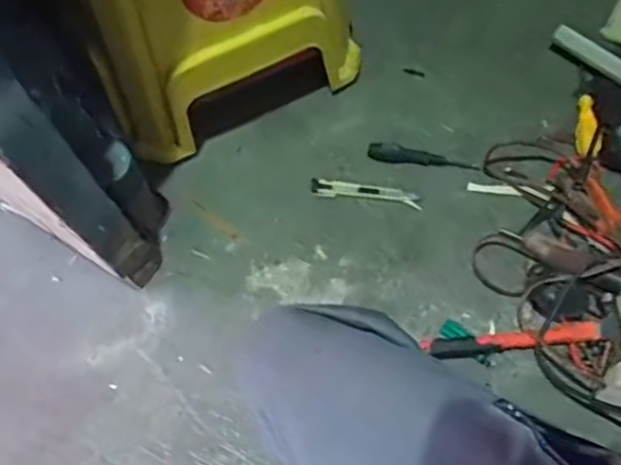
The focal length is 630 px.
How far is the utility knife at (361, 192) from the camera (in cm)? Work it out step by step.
Opposite edges: (310, 186), (418, 200)
Physical span across the line of sight ~ 15.4 cm
Span in pixels = sqrt((418 - 310)**2 + (200 - 186)**2) = 109 px
Distance from the camera = focal length * physical span / span in pixels = 630 * 15.4 / 109 = 89.0 cm
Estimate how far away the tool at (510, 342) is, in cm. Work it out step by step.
Opposite edges: (423, 350), (600, 328)
Physical span across the line of sight ~ 22.2 cm
Span in pixels = sqrt((600 - 423)**2 + (350 - 328)**2) = 178 px
Distance from the camera = focal length * physical span / span in pixels = 630 * 22.2 / 178 = 78.6 cm
